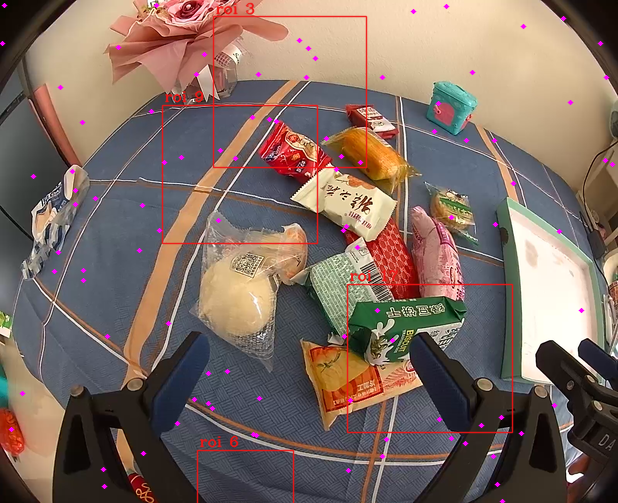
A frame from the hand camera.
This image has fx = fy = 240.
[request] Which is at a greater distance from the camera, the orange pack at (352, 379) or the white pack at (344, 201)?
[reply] white pack
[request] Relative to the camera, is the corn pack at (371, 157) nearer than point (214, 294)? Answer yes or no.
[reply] No.
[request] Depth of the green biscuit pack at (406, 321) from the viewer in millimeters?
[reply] 123
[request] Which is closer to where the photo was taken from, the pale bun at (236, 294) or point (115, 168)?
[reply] pale bun at (236, 294)
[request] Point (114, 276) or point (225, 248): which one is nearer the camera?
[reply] point (225, 248)
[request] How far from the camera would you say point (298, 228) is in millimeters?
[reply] 195
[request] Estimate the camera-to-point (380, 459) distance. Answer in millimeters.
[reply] 135
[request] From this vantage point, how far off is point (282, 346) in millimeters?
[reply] 181
